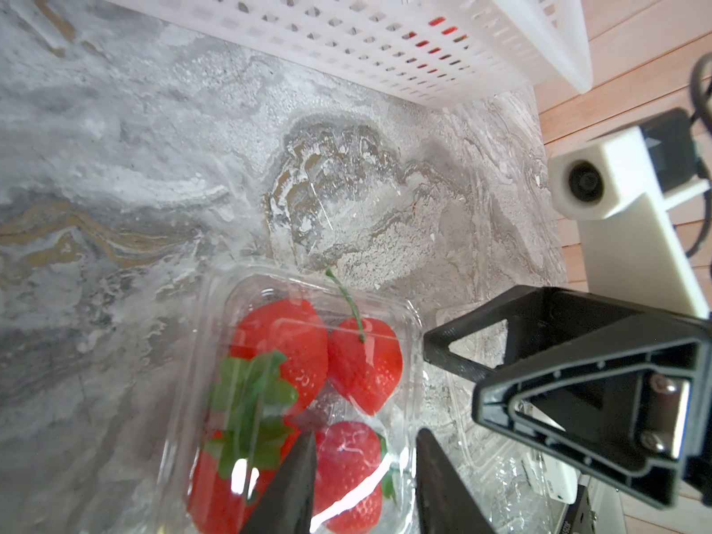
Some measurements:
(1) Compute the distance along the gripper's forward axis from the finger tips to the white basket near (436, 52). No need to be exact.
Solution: ~12 cm.
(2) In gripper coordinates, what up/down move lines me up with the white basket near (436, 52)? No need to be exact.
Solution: Up 11 cm.
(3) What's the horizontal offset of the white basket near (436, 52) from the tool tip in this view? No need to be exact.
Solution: Right 4 cm.
